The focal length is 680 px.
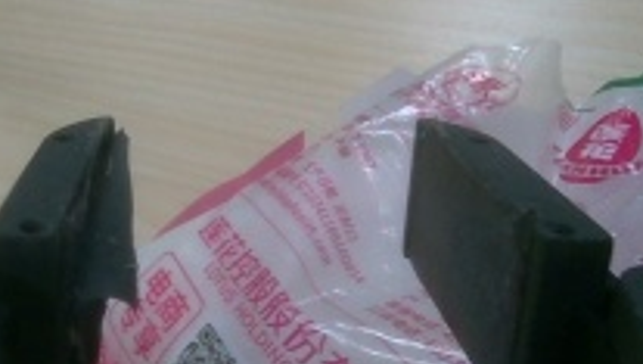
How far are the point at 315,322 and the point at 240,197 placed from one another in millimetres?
46

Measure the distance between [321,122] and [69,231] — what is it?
19.6cm

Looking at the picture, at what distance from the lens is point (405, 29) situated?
30.1 cm

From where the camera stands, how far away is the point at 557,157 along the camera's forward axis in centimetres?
20.7

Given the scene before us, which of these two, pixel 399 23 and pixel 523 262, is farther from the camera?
pixel 399 23

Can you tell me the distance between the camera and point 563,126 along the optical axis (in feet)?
0.70

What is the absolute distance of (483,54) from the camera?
0.665ft

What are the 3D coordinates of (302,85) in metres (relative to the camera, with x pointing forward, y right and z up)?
(0.281, -0.008, 0.040)

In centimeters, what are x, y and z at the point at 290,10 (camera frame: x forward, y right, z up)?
(31.9, -1.5, 8.1)

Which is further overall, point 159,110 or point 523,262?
point 159,110

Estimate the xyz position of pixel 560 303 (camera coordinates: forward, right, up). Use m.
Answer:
(0.076, 0.024, -0.012)

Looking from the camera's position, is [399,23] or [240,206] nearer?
[240,206]

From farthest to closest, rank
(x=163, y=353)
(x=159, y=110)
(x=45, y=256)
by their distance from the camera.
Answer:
1. (x=159, y=110)
2. (x=163, y=353)
3. (x=45, y=256)

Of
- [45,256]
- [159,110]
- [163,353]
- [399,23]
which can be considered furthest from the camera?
[399,23]

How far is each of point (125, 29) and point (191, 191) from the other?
0.12 meters

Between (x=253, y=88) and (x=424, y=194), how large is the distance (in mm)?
187

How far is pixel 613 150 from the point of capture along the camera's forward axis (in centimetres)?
19.9

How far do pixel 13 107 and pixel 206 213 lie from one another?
0.508 ft

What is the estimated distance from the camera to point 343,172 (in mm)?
175

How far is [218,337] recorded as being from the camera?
0.483 feet

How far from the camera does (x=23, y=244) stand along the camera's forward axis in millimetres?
67

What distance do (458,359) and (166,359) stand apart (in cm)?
6.2

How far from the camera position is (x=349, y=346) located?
0.14m
